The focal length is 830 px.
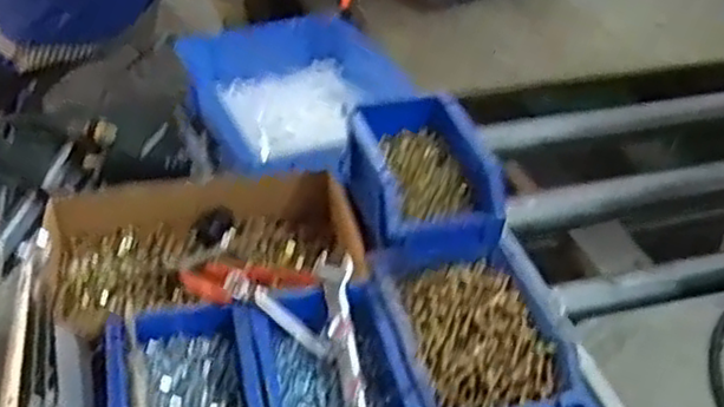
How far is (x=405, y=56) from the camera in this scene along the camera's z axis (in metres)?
1.206

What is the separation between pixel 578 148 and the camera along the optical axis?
134.3 centimetres

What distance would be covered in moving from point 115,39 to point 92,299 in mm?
768

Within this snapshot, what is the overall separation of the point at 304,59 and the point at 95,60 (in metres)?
0.476

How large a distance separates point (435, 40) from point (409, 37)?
0.041 m

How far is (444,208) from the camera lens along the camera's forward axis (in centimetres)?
70.6

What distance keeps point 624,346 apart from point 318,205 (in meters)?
0.317

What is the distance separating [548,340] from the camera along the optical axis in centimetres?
61.3

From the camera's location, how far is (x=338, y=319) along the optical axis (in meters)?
0.623

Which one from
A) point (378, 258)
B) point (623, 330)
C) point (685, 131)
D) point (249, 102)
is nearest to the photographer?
point (378, 258)

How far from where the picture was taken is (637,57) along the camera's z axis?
1.320 metres

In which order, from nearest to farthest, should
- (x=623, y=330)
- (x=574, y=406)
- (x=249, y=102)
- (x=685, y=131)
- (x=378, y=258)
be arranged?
(x=574, y=406), (x=378, y=258), (x=623, y=330), (x=249, y=102), (x=685, y=131)

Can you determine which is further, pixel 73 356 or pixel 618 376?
pixel 618 376

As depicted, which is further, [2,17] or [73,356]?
[2,17]

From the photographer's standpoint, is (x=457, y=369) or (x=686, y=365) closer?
(x=457, y=369)

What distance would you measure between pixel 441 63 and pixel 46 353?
83.6 centimetres

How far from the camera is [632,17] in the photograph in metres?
1.414

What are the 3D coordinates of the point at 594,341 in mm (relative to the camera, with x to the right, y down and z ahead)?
(213, 127, 746)

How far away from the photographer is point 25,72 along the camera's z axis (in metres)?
1.360

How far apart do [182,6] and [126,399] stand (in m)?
1.240

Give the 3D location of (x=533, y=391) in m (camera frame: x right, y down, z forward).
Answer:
(0.123, 0.135, 0.583)

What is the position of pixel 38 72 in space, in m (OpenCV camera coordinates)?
(-0.517, -0.209, 1.362)

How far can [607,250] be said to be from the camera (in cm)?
127.5
